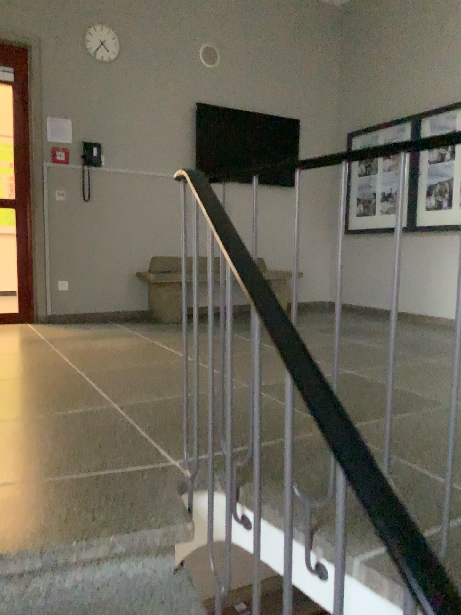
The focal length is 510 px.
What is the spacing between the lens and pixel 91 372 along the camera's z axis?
2.79 metres

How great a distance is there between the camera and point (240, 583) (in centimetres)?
102

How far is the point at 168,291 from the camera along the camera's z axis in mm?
4832

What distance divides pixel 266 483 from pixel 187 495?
252mm

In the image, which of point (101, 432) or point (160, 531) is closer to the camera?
point (160, 531)

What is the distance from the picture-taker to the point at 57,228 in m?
4.62

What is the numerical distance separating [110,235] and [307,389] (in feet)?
14.5

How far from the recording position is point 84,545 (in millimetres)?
1245

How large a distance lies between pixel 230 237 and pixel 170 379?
175cm

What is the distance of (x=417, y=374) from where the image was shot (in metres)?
2.78

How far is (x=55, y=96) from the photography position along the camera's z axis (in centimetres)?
449

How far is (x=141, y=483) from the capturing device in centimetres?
151

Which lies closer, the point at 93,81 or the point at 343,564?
the point at 343,564

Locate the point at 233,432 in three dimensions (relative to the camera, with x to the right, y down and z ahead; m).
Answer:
(0.01, 0.45, 1.76)

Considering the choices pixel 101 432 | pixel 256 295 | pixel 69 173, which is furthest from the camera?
pixel 69 173

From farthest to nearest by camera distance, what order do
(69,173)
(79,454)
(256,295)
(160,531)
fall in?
(69,173)
(79,454)
(160,531)
(256,295)

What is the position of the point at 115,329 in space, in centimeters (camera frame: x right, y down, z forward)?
(-98, 24, 438)

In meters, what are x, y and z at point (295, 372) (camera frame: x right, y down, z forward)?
(0.10, 0.10, 0.74)

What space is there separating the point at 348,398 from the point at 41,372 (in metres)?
1.63

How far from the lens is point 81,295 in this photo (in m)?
4.79

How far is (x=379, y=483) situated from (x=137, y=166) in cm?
474

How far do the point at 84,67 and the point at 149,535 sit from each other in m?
4.41

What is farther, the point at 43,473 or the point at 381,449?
the point at 381,449
